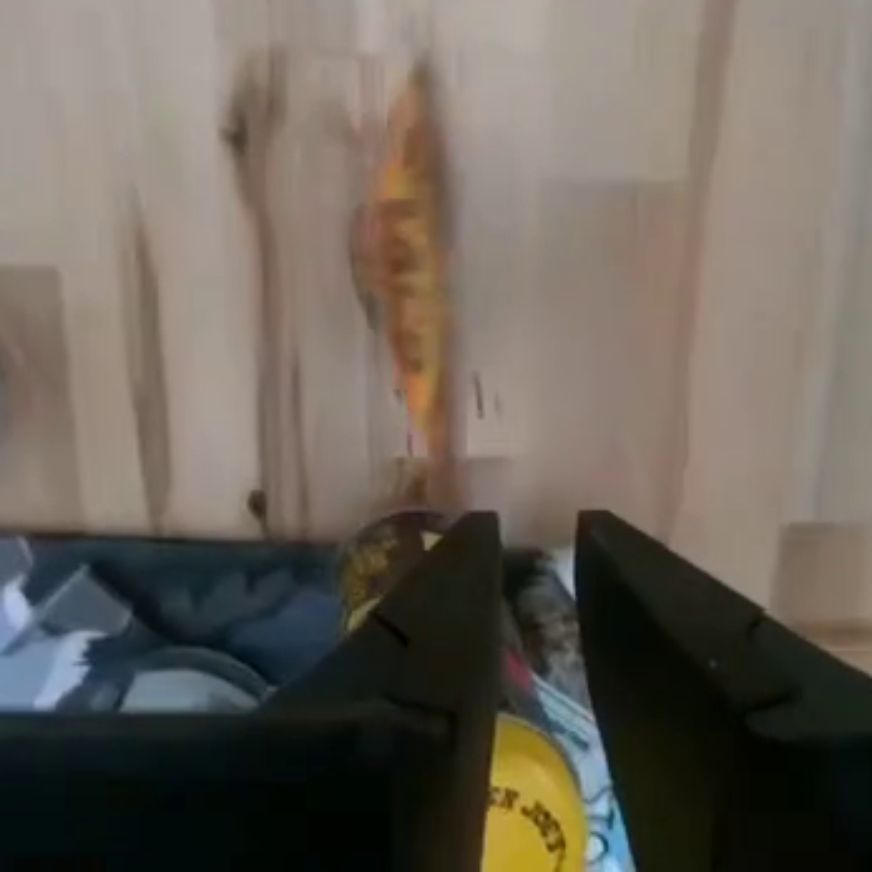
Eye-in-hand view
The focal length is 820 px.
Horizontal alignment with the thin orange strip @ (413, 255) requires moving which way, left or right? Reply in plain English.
The lateral correction needed for the thin orange strip @ (413, 255) is to the left.
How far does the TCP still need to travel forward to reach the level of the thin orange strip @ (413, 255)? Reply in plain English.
Depth-wise, along the approach, the thin orange strip @ (413, 255) lies in front of the fingers by 13.7 centimetres.
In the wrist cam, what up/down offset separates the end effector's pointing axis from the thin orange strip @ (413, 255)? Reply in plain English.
In the wrist camera image, the vertical offset of the thin orange strip @ (413, 255) from the gripper's pointing line is 1.7 centimetres up.
